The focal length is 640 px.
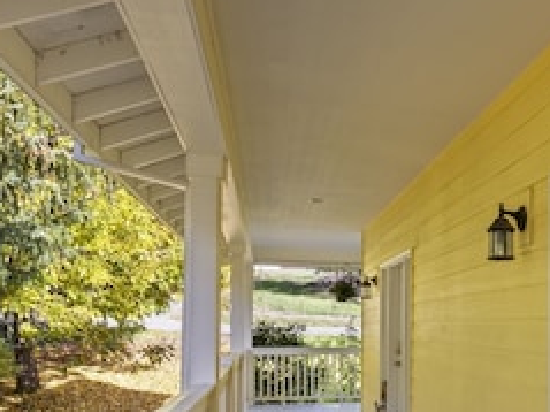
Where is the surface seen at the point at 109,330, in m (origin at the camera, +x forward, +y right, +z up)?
(10.05, -2.25, -1.84)

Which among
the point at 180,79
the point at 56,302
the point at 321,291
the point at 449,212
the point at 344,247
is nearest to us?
the point at 180,79

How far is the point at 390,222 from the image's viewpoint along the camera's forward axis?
277 inches

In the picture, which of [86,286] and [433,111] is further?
[86,286]

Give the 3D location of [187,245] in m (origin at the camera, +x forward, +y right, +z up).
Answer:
(3.88, -0.44, -0.24)

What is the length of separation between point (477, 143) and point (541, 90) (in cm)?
100

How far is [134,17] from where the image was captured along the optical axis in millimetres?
2421

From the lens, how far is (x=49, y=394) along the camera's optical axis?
10.7 meters

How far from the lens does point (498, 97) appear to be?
361cm

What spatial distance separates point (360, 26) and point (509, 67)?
835 millimetres

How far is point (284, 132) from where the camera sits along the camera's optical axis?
15.1 feet

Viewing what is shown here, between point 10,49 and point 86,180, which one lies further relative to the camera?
point 86,180

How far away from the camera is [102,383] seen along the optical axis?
1215cm

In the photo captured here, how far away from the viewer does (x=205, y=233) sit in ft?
12.7

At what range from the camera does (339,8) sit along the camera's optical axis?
2.78m

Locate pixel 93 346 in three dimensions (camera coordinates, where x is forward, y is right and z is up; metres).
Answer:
(10.73, -2.64, -2.21)

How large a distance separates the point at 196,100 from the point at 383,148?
1.98 metres

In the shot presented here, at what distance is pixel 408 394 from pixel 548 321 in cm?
354

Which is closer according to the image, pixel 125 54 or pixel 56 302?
pixel 125 54

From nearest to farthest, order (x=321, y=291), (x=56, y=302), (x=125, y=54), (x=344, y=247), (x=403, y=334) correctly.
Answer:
1. (x=125, y=54)
2. (x=403, y=334)
3. (x=56, y=302)
4. (x=344, y=247)
5. (x=321, y=291)

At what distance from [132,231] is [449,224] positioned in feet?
19.3

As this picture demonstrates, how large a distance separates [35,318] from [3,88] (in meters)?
2.98

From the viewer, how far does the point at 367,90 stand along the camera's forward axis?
12.1 ft
